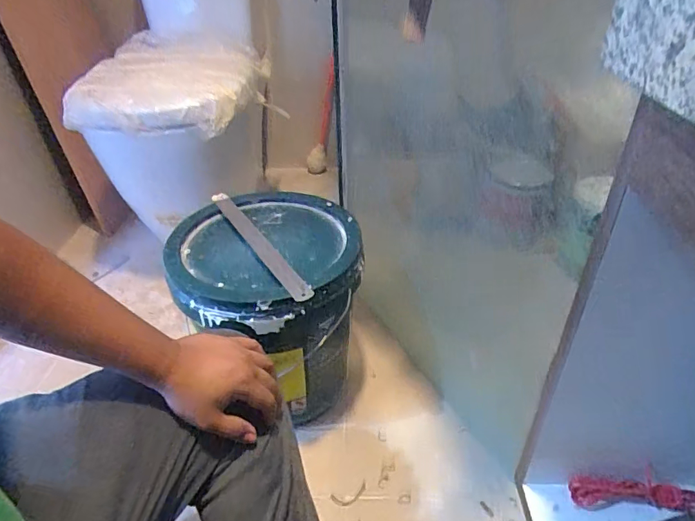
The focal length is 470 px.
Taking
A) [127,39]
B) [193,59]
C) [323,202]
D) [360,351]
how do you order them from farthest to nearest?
[127,39], [193,59], [360,351], [323,202]

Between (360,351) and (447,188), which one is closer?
(360,351)

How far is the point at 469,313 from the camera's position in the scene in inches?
55.84

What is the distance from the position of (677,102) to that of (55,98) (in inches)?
49.70

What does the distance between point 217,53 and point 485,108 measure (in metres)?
0.69

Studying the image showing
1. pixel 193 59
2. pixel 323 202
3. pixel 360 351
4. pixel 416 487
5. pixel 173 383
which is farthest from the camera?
pixel 193 59

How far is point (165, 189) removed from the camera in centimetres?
102.5

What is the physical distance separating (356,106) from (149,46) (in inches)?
23.07

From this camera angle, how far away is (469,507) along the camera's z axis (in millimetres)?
724

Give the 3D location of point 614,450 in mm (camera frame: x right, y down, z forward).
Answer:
(301, 214, 526)

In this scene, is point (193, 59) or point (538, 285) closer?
point (193, 59)

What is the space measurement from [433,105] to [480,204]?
1.027 ft

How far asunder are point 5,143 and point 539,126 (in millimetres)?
1457

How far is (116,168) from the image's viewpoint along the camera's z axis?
100.9cm

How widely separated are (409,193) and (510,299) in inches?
16.94

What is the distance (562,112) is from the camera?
122.3 cm

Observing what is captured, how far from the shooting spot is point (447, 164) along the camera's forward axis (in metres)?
1.35

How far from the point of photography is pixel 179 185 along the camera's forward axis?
1009 millimetres

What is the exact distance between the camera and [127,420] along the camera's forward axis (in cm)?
48.6

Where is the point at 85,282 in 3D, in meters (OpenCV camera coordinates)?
(-0.261, 0.022, 0.464)

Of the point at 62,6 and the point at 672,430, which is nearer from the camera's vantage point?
the point at 672,430

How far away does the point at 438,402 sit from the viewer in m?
0.87

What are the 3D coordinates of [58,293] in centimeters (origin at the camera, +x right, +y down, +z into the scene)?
(-27.7, 3.2, 44.6)
